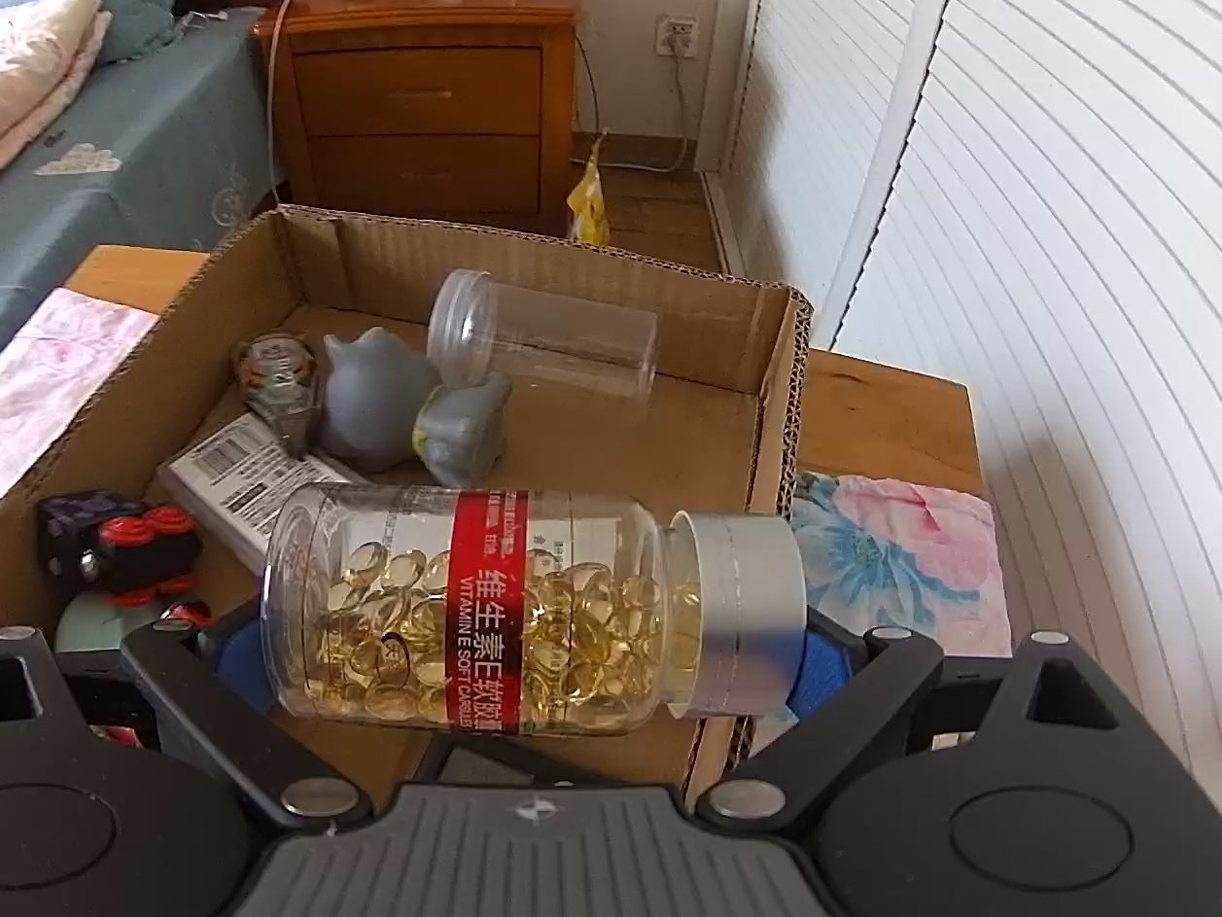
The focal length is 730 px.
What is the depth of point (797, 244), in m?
0.976
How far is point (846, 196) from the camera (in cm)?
78.4
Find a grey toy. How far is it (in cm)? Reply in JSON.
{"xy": [460, 440], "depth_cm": 25.4}
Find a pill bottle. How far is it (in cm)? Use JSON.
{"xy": [422, 606], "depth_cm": 10.2}
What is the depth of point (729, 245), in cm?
130.9
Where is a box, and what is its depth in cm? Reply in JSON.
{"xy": [714, 443], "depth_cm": 30.4}
